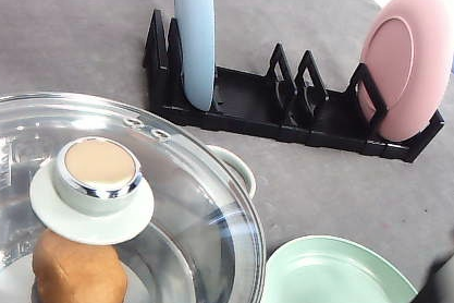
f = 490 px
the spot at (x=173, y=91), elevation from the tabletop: 4cm
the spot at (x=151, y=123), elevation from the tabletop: 15cm
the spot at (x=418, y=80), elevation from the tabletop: 14cm
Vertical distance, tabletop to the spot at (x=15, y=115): 14cm
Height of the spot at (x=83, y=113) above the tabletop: 14cm
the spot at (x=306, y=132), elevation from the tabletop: 2cm
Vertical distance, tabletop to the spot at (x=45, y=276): 9cm
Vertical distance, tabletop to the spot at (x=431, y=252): 0cm
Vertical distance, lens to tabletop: 41cm
